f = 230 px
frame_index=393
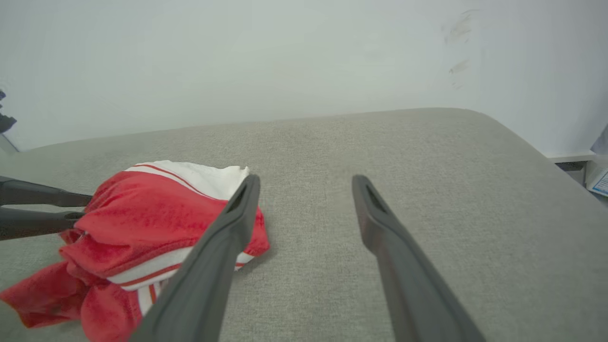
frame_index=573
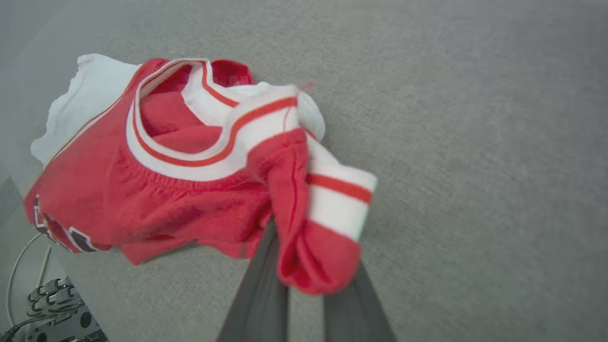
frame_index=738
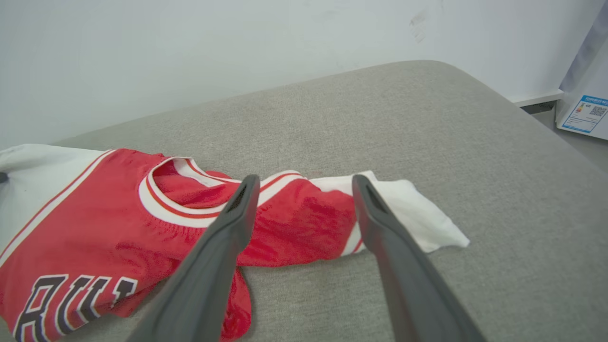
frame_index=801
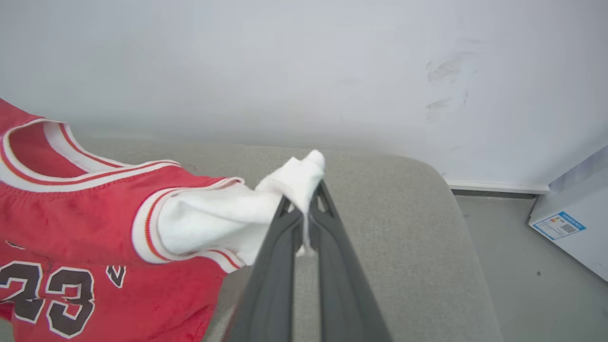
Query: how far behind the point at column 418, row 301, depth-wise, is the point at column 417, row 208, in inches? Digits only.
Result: 3.5
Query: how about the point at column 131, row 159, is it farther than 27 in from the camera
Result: no
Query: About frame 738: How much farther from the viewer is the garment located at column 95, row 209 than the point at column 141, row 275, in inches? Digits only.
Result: 1.4
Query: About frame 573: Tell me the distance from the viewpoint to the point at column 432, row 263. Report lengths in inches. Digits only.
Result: 5.2
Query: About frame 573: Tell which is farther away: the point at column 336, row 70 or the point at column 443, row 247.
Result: point at column 336, row 70
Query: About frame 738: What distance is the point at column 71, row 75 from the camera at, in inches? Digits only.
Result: 21.5
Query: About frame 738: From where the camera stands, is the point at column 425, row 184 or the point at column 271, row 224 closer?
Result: point at column 271, row 224
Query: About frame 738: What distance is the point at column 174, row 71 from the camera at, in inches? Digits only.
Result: 22.3
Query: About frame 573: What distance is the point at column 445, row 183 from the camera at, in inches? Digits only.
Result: 5.7
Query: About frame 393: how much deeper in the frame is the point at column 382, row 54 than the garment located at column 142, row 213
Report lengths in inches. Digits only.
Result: 14.7
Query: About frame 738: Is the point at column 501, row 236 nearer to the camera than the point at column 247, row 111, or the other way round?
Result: point at column 501, row 236
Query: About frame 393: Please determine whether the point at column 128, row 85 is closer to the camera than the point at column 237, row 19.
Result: no
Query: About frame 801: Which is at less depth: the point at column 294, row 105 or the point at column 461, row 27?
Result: point at column 461, row 27
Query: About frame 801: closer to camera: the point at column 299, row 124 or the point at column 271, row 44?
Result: point at column 271, row 44
